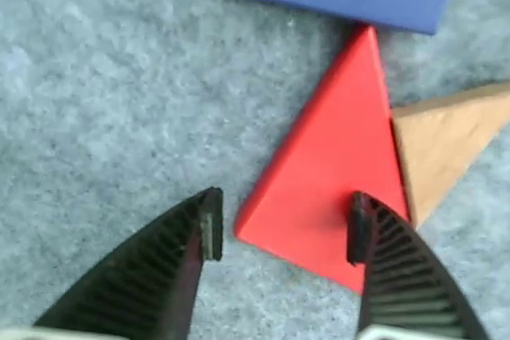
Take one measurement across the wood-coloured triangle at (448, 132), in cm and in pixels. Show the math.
Actual size ≈ 2.3 cm
Edges: (412, 103), (477, 156)
Size in the image = sqrt((477 - 412)^2 + (156 - 103)^2) = 84 px
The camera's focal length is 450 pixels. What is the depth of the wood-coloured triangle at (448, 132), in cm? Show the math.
Distance = focal length * actual size / size in the image = 450 * 2.3 / 84 = 12.3 cm
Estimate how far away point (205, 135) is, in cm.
13.2
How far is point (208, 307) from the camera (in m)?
0.16
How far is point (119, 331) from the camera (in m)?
0.08
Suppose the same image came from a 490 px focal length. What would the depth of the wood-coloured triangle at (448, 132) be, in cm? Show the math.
Distance = focal length * actual size / size in the image = 490 * 2.3 / 84 = 13.4 cm
